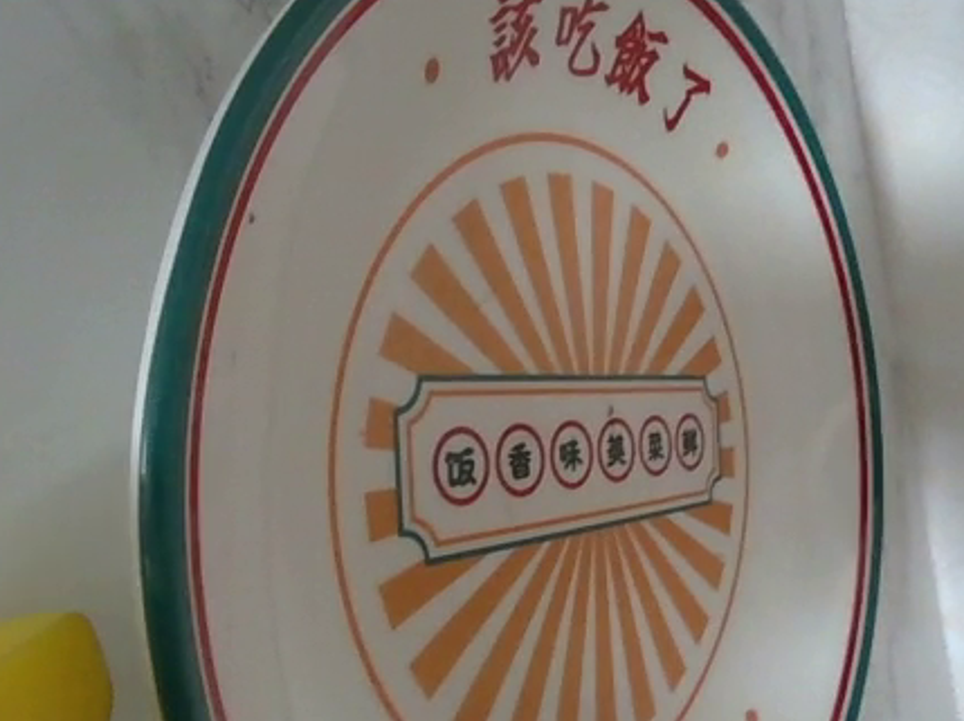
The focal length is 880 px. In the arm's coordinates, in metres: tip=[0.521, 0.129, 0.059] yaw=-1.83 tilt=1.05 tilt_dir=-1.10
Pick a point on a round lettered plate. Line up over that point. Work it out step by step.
Round lettered plate: pixel (508, 448)
Where the gripper would land: (320, 628)
Gap right in the picture ~ 0.039 m
Gap up in the picture ~ 0.026 m
Picture right, in the arm's axes = (cos(yaw), sin(yaw)) = (cos(-1.83), sin(-1.83)) = (-0.256, -0.967)
Picture up, in the arm's axes = (-sin(yaw), cos(yaw)) = (0.967, -0.256)
Move = gap right * picture right + gap up * picture up = 0.039 * (-0.256, -0.967) + 0.026 * (0.967, -0.256) = (0.015, -0.044) m
Target = tip + move = (0.521, 0.129) + (0.015, -0.044) = (0.536, 0.085) m
Distance to move = sqrt(0.015**2 + (-0.044)**2) = 0.046 m
Lined up to begin with (within 0.02 m)? 0.046 >= 0.02, so no
